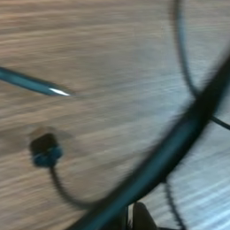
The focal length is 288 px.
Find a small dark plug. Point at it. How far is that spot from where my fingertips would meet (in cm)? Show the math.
Where the fingertips would meet: pixel (130, 216), depth ≈ 9.5 cm
Small dark plug: pixel (45, 150), depth ≈ 16.6 cm
Forward = object depth − fingertip depth = 16.6 − 9.5 = 7.1 cm
Right of the fingertips ≈ -5.0 cm
Down from the fingertips ≈ -1.4 cm
Distance = √(forward² + right² + down²) = √(7.1² + (-5.0)² + (-1.4)²) = 8.8 cm
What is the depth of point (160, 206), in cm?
19.9
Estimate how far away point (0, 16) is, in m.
0.156
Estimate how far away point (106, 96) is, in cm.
18.3
